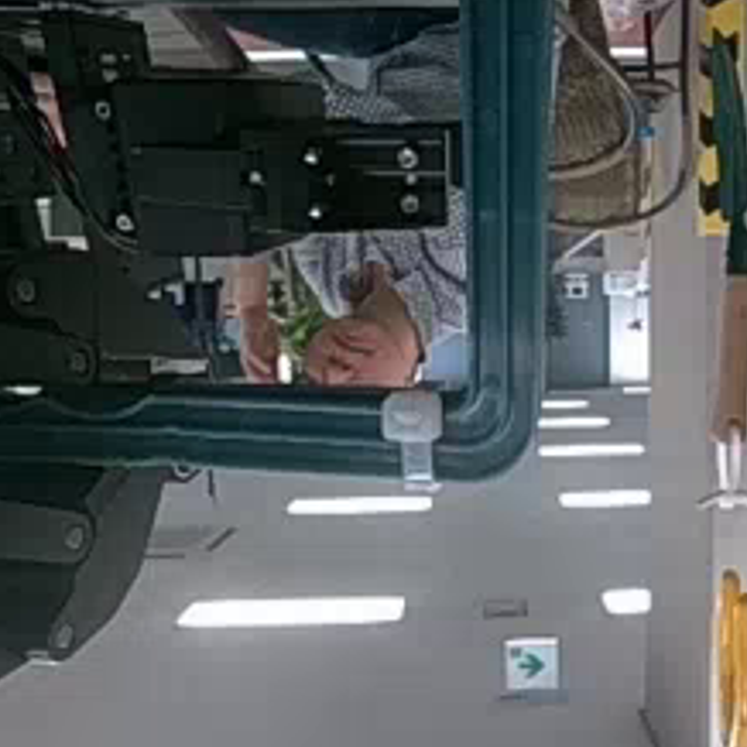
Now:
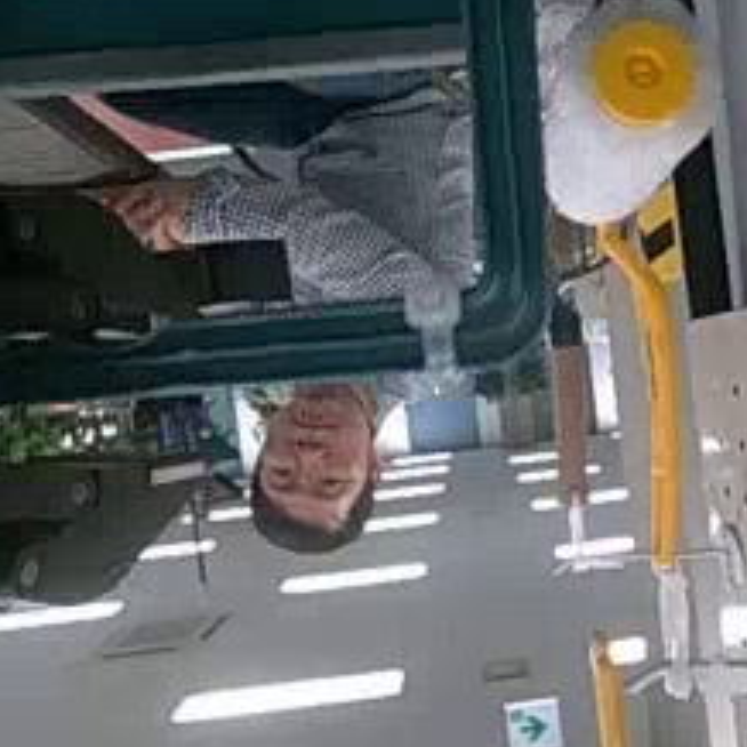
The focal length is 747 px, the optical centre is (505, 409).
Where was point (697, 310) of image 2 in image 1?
out of view
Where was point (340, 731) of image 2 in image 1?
[340, 650]
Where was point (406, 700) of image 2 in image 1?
[406, 627]
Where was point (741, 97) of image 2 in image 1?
out of view
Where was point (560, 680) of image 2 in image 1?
[560, 622]
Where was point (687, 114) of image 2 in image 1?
out of view
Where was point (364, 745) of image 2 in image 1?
[363, 666]
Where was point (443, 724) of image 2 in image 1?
[441, 654]
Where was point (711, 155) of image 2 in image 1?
out of view
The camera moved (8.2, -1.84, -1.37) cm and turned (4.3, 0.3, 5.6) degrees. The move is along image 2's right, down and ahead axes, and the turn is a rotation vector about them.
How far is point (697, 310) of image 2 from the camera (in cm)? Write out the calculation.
Same point in image 1: out of view, so can't triangulate
Depth by eye ≈ 44.2 cm
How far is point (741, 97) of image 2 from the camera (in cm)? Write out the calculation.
Same point in image 1: out of view, so can't triangulate
Depth by eye ≈ 40.2 cm
